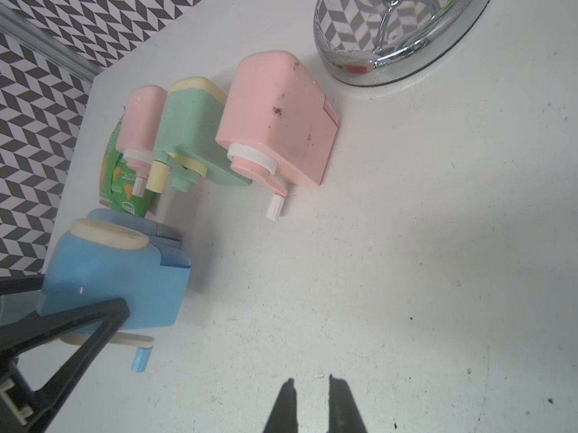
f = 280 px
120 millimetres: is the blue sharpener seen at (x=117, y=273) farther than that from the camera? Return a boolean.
true
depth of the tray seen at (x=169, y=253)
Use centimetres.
24.2 centimetres, roughly.
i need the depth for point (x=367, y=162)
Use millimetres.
Somewhere near 216 millimetres.
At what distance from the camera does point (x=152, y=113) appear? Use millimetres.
It's 284 millimetres away.
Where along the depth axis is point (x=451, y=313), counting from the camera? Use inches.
About 6.4 inches.
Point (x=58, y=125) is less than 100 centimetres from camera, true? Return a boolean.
true
